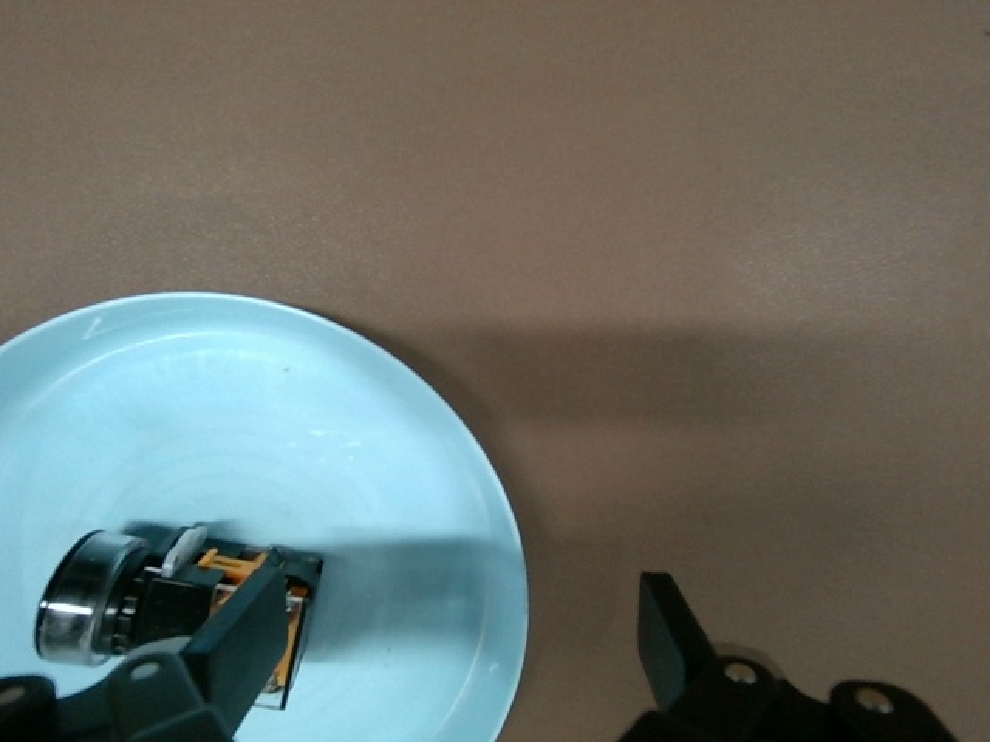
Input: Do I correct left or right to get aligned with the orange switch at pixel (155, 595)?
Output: The orange switch at pixel (155, 595)? left.
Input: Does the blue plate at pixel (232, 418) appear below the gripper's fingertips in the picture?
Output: Nope.
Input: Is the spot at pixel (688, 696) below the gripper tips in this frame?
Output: Yep.
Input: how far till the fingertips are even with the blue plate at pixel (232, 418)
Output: Roughly 22 millimetres.
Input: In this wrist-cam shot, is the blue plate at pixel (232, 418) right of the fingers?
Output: nope
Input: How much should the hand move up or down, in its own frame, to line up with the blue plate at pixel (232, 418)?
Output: It's 48 millimetres up.
